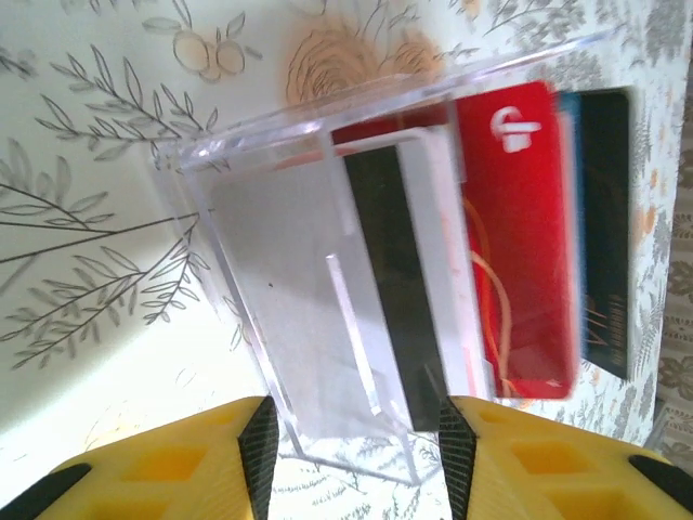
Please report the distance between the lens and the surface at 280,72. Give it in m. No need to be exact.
Approx. 0.12 metres
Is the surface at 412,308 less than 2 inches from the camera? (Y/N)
N
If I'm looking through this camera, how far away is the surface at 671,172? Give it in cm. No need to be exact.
Approx. 44 centimetres
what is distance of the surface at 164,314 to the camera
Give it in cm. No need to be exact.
Approx. 11 centimetres
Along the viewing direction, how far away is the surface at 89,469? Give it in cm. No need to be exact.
Approx. 6 centimetres
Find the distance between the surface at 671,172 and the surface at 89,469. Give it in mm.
Approx. 554 millimetres
